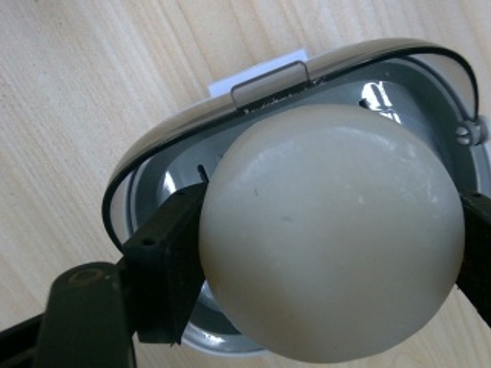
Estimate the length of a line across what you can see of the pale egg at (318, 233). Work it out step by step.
True span: about 6.2 cm
Opposite edges: (200, 233), (464, 233)
Apparent span = 464 - 200 = 264 px
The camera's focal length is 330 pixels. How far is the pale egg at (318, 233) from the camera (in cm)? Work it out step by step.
Depth = focal length * true span / apparent span = 330 * 6.2 / 264 = 7.8 cm
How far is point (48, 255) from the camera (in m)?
0.152
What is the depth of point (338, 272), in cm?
7.6
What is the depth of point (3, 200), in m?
0.144
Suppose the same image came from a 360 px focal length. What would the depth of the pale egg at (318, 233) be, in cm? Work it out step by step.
Depth = focal length * true span / apparent span = 360 * 6.2 / 264 = 8.5 cm
